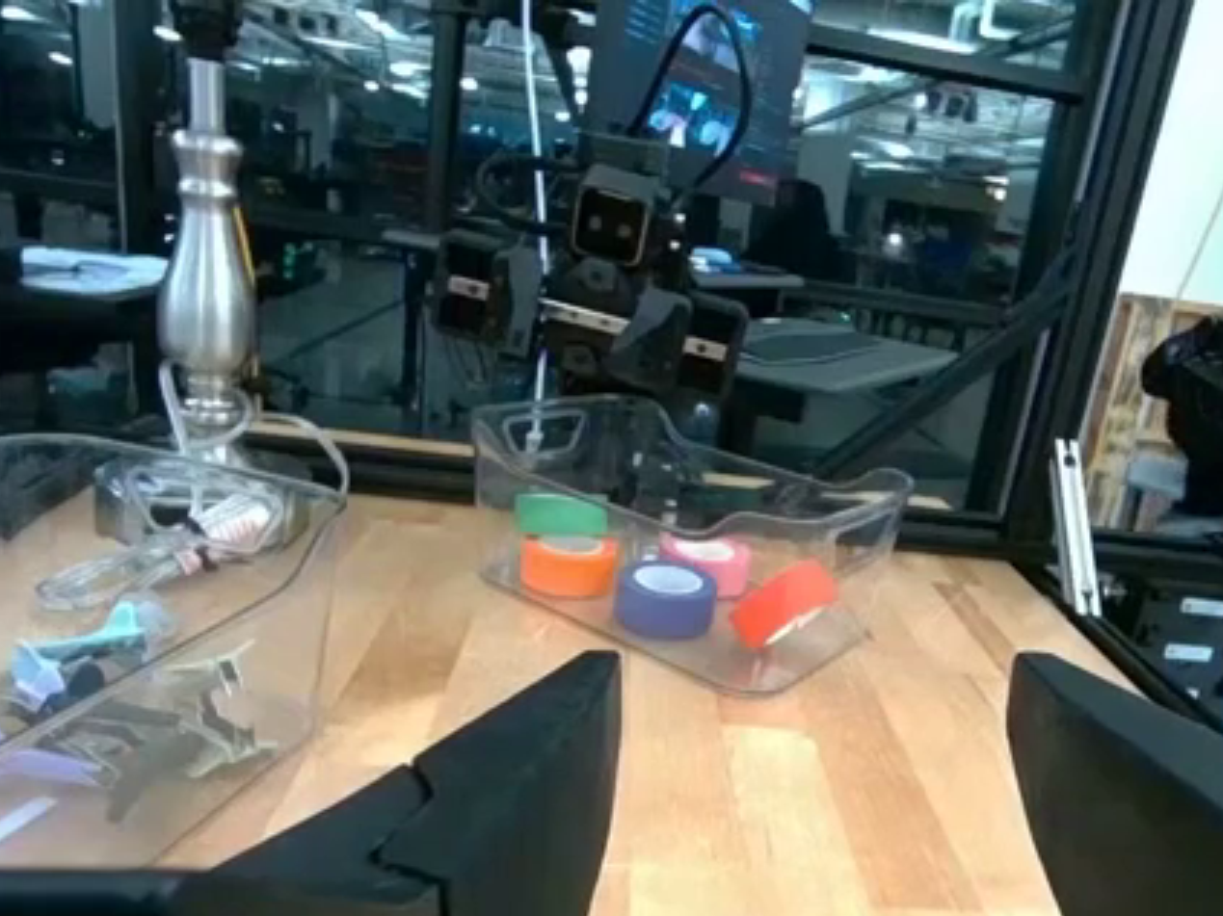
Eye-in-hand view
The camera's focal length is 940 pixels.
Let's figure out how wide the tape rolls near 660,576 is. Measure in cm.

It's about 6.0 centimeters across.

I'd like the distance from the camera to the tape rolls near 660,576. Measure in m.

Its depth is about 0.580 meters.

